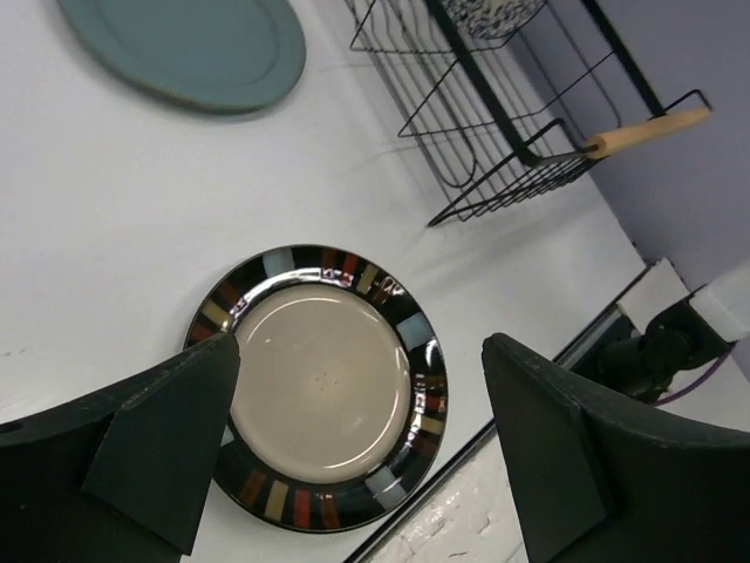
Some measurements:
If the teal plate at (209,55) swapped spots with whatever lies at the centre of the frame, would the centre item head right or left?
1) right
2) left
2)
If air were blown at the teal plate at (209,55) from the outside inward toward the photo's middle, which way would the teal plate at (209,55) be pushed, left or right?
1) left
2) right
2)
